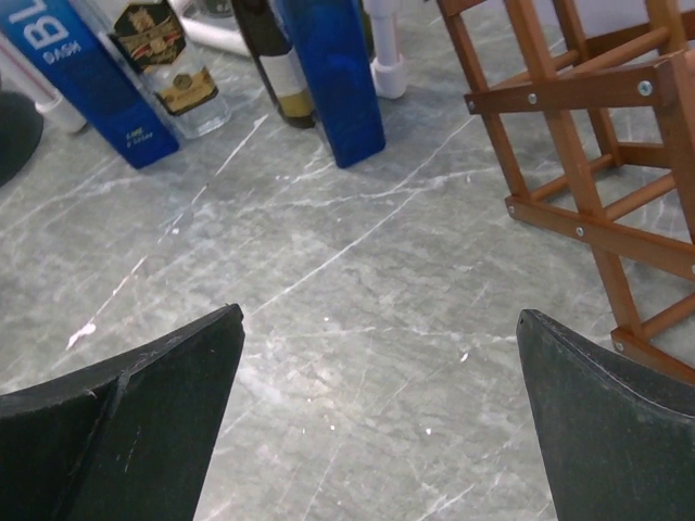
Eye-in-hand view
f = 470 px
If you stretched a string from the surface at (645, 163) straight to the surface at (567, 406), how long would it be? approximately 39.8 centimetres
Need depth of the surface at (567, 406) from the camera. approximately 10.0 centimetres
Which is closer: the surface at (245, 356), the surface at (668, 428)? the surface at (668, 428)
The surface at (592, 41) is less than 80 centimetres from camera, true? yes
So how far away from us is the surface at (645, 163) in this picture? approximately 40.5 centimetres
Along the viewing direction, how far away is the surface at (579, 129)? approximately 47.8 centimetres
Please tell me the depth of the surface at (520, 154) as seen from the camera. approximately 47.8 centimetres
